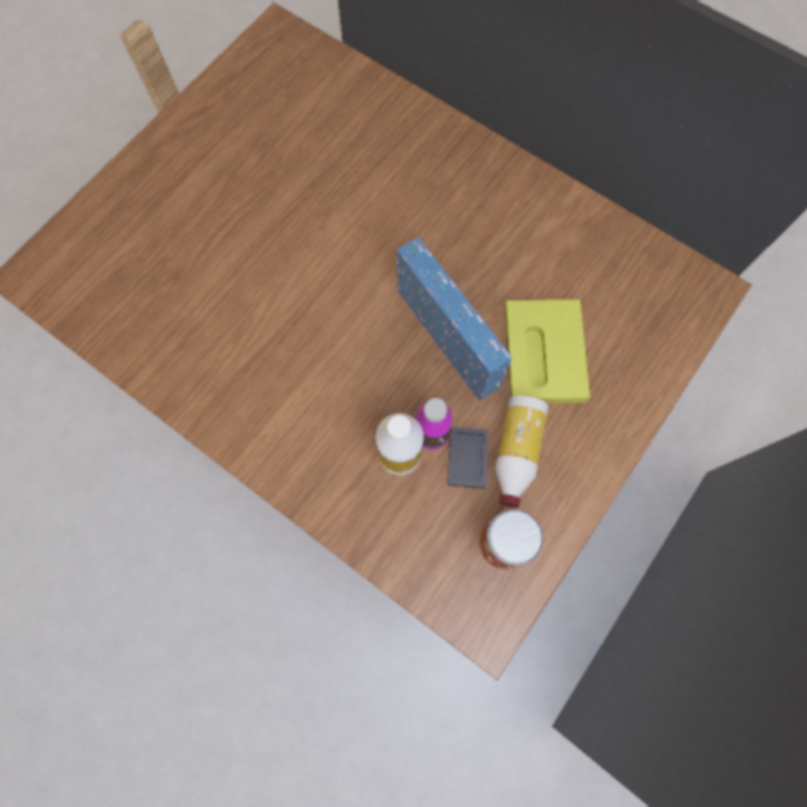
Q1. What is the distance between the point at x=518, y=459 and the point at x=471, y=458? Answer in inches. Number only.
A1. 3.3

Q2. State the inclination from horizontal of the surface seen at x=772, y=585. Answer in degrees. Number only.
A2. 90

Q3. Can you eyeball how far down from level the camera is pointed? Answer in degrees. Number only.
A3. 73

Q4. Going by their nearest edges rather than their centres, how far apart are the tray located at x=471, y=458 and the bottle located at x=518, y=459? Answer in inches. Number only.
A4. 0.5

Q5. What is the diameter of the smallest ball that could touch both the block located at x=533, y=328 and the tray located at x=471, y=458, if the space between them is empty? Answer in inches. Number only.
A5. 2.5

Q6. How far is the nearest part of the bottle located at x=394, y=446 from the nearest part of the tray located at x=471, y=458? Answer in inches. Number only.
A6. 1.7

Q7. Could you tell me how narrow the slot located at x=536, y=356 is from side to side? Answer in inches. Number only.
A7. 1.2

